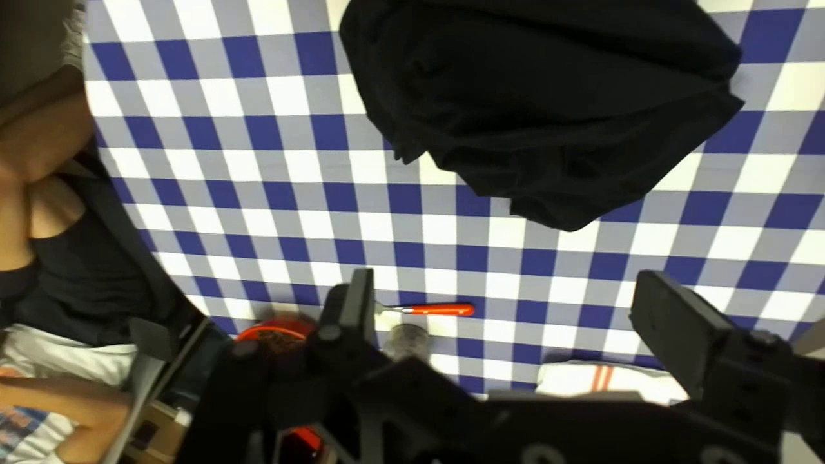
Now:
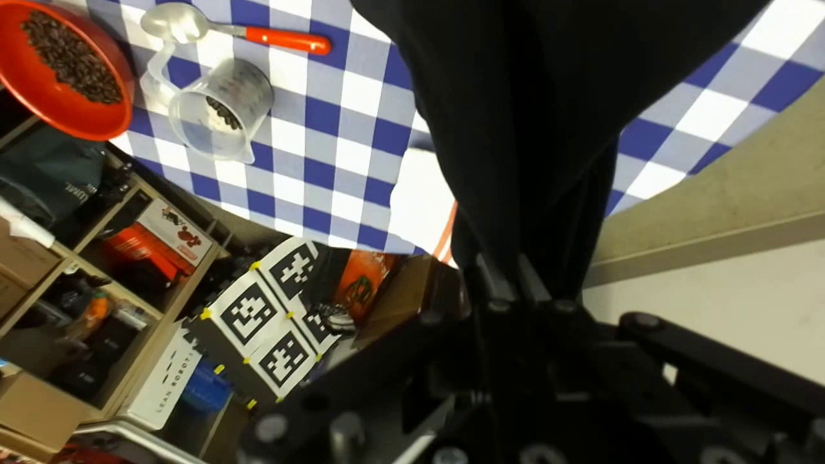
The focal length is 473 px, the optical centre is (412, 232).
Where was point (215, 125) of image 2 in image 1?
hidden
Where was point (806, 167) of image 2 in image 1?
out of view
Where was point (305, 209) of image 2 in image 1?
hidden
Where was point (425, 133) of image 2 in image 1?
[557, 347]
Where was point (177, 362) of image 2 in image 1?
out of view
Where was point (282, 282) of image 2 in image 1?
hidden
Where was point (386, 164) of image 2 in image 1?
[525, 370]
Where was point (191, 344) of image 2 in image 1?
out of view
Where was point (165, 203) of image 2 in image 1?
hidden
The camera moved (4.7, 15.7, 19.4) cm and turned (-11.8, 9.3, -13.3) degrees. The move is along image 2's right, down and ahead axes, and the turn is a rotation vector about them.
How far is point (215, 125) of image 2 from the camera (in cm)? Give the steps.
Match in image 1: hidden, so can't triangulate
Depth: about 56.9 cm
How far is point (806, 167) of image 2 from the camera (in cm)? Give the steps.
Match in image 1: out of view, so can't triangulate
Depth: about 126.7 cm
